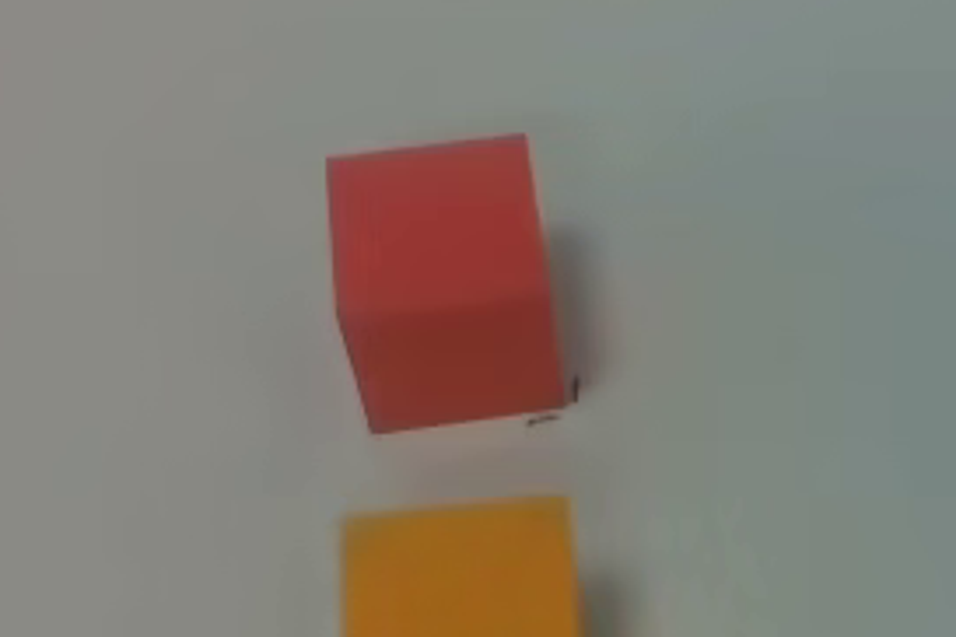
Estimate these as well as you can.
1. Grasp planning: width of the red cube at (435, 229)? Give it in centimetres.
Probably around 3.9 centimetres.
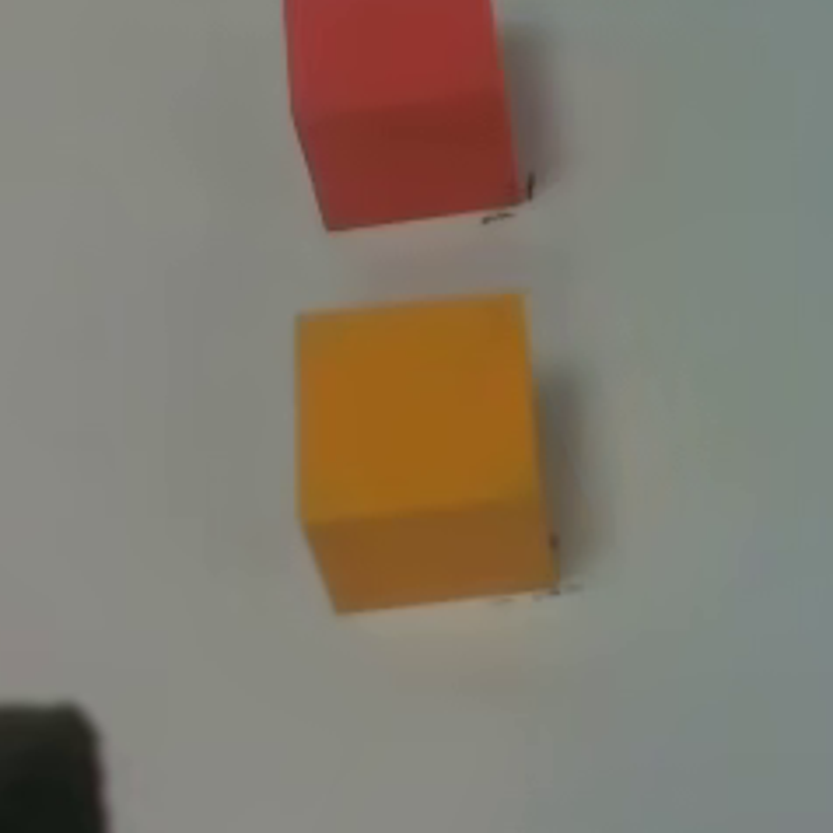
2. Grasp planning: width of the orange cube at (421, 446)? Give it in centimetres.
Probably around 4.0 centimetres.
